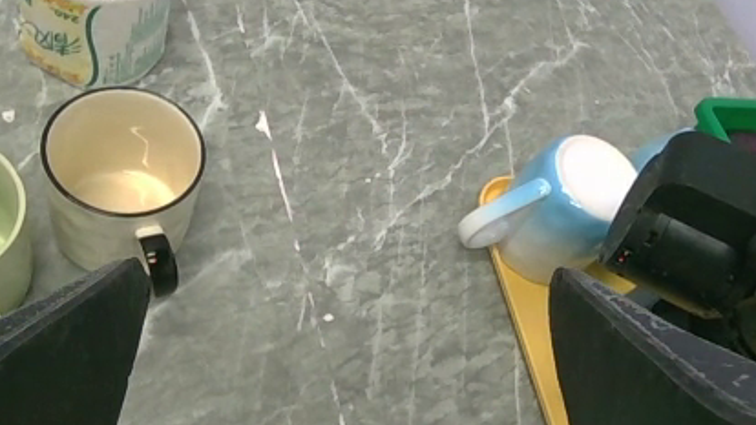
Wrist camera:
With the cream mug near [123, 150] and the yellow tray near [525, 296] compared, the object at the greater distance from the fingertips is the yellow tray.
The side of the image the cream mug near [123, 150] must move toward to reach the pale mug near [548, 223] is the right.
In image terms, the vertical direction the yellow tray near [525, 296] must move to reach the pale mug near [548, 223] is up.
